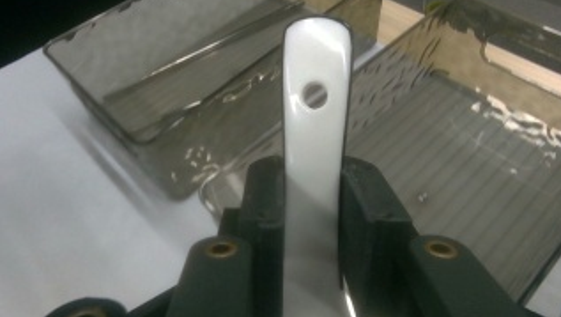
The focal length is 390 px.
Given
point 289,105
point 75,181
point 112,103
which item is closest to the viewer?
point 289,105

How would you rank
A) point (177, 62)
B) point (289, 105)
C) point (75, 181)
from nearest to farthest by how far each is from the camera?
1. point (289, 105)
2. point (75, 181)
3. point (177, 62)

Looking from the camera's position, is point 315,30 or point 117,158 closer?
point 315,30

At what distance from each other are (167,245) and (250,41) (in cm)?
23.3

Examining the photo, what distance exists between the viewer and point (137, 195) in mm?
307

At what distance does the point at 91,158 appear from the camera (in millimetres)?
333

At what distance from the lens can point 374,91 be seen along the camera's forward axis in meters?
0.300

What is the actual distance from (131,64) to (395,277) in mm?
365

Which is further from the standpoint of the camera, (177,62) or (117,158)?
(177,62)

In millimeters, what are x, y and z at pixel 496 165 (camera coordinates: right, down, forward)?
(166, 5, 296)

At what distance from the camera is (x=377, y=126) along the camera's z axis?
32.7 centimetres

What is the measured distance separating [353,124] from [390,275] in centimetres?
24.5

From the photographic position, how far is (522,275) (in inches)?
9.58

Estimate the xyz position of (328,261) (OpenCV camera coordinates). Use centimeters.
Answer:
(1.1, 2.4, 8.9)

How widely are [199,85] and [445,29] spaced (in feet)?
0.743

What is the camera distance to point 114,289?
0.263m

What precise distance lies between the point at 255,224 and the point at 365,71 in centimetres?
22.4

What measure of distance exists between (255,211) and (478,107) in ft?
1.041

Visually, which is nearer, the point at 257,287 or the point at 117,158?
the point at 257,287

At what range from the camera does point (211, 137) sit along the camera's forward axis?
0.922 ft

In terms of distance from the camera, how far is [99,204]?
30.4 centimetres

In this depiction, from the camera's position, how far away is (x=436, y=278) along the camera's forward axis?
6.1 centimetres

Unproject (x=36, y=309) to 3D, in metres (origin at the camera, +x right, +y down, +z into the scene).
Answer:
(-0.168, 0.104, 0.259)
